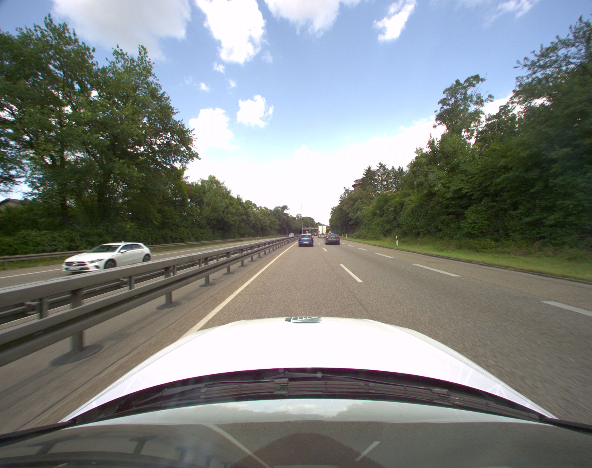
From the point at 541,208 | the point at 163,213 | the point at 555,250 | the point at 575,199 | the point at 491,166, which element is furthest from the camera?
the point at 163,213

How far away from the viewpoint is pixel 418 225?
23.2m

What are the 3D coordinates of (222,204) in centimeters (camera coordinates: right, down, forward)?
(-1527, -548, 4367)

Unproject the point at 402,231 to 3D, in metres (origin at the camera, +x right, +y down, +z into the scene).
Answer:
(12.43, -0.11, 26.89)

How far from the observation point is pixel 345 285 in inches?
255

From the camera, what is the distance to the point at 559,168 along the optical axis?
10.1 meters

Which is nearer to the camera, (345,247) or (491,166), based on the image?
(491,166)

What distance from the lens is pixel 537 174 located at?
411 inches

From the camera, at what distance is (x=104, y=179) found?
1944 centimetres

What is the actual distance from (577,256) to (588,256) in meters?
0.28

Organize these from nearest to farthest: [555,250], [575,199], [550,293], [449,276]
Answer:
[550,293] → [449,276] → [575,199] → [555,250]

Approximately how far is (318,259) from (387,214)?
82.1ft

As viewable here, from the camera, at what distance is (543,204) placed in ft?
34.9

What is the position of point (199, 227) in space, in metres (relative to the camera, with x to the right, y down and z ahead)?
(-19.24, -1.01, 42.36)

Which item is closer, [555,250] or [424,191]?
[555,250]

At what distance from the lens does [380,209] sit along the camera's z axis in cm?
3608

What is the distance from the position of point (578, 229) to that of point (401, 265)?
765cm

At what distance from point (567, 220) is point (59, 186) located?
3150cm

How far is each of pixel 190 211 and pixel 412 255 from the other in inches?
1406

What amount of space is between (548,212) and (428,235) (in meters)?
10.6

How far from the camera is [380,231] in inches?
1360

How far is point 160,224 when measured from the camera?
98.2 feet
